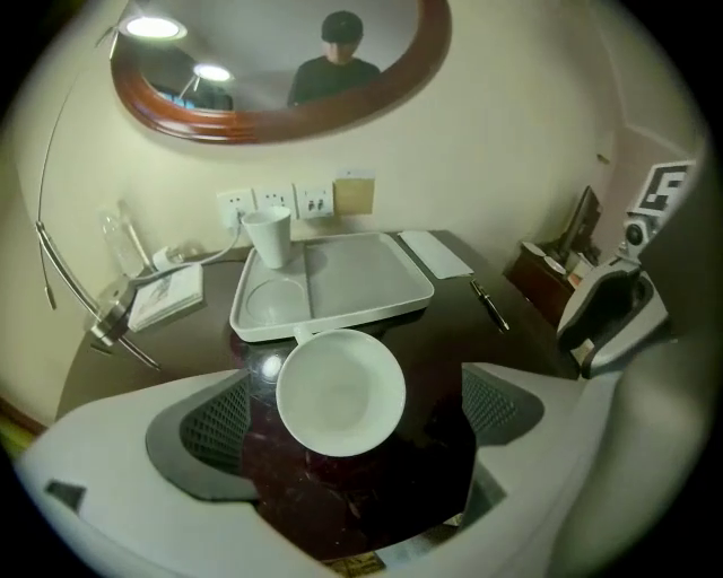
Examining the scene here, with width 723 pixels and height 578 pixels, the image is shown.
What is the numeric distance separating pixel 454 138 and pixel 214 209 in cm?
65.9

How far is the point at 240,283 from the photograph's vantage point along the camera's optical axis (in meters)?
0.249

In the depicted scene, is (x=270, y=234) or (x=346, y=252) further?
(x=346, y=252)

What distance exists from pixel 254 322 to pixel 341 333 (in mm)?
156

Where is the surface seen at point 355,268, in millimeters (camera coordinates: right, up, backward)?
(-5, 35, -329)

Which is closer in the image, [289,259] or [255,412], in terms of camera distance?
[255,412]

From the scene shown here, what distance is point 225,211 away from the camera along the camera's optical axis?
0.328 m

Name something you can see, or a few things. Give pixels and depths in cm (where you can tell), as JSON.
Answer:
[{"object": "dark table", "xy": [497, 350], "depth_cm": 22.2}, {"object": "white cup", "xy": [340, 391]}]

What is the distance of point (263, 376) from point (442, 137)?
0.641 meters

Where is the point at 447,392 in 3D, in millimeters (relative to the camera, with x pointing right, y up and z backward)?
(114, -134, -180)

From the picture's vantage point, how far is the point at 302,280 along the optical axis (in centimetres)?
28.4

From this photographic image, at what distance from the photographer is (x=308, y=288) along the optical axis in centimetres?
27.4

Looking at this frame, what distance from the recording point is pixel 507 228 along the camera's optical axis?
0.643 m

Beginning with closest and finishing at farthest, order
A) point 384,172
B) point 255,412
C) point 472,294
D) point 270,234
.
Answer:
point 255,412, point 270,234, point 472,294, point 384,172

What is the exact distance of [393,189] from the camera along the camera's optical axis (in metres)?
0.419

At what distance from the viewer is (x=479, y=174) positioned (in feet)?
1.431

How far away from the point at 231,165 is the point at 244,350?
0.381 m

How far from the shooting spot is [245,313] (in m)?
0.221
